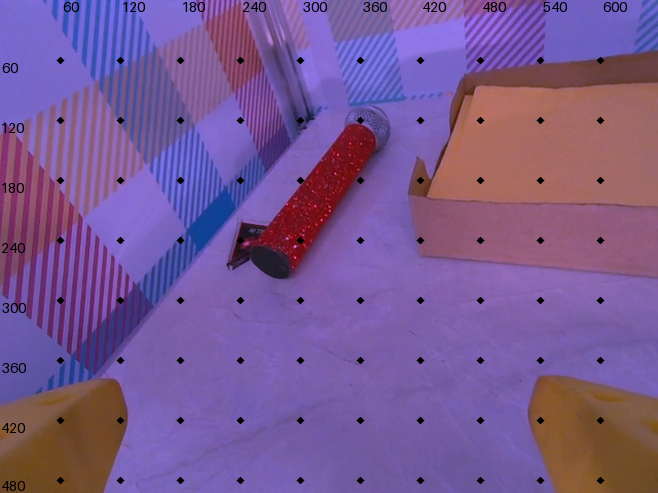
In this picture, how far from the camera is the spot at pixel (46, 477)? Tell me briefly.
Roughly 2.7 inches.
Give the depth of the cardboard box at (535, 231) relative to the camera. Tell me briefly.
That's 9.8 inches.
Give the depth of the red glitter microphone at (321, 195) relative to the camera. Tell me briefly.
Estimated at 14.0 inches.
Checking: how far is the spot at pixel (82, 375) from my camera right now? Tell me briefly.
Around 14.5 inches.
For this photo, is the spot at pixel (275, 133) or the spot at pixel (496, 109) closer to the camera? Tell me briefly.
The spot at pixel (496, 109) is nearer.
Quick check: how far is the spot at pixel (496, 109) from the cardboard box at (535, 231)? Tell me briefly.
6.9 inches or so.
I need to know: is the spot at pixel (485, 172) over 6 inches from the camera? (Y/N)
Y
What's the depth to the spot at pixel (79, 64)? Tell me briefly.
It's about 13.8 inches away.
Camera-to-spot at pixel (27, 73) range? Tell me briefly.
About 12.3 inches from the camera.
